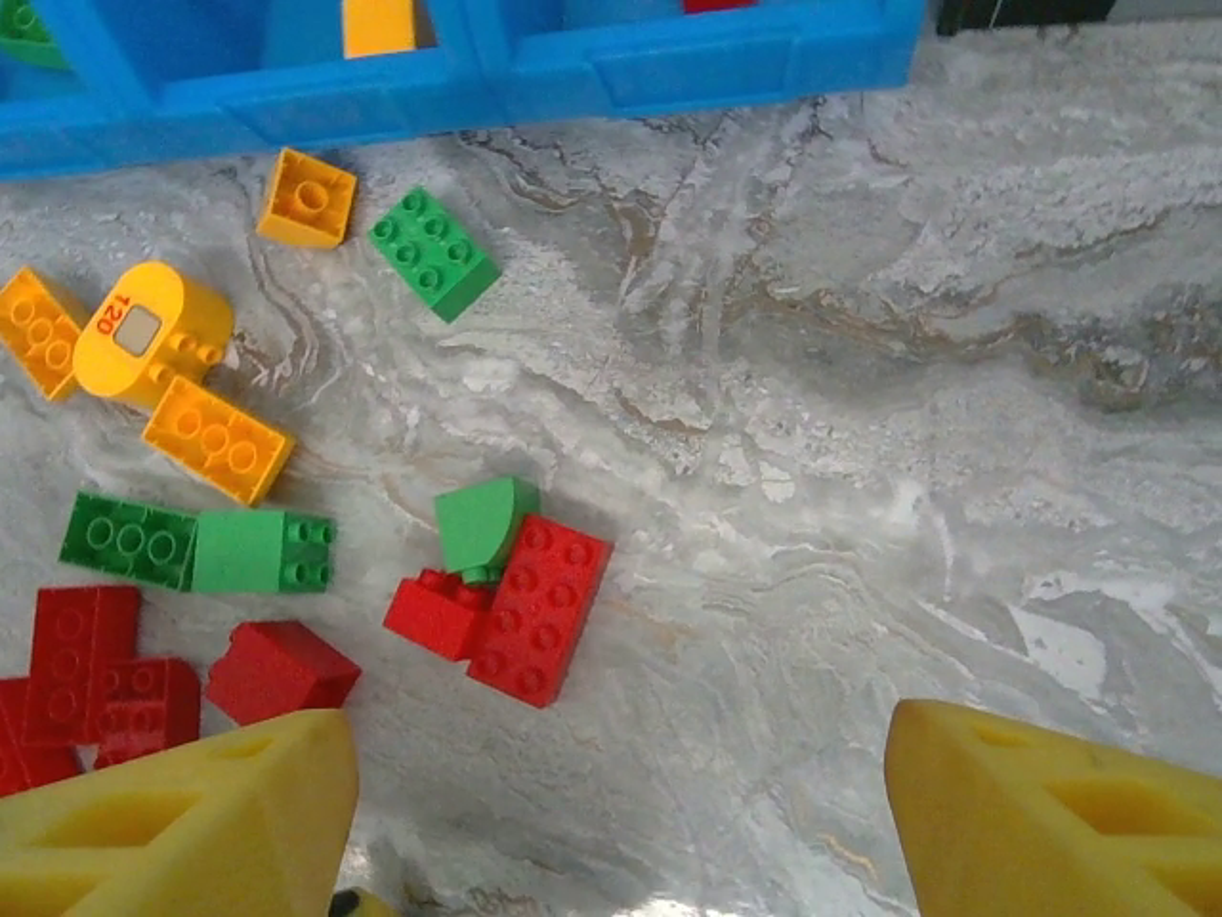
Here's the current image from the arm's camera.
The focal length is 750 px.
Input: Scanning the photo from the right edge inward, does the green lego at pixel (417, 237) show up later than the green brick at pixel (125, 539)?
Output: No.
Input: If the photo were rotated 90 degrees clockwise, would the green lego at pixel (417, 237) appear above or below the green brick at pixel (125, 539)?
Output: Below.
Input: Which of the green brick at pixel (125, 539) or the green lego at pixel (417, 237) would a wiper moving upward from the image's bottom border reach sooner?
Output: The green brick.
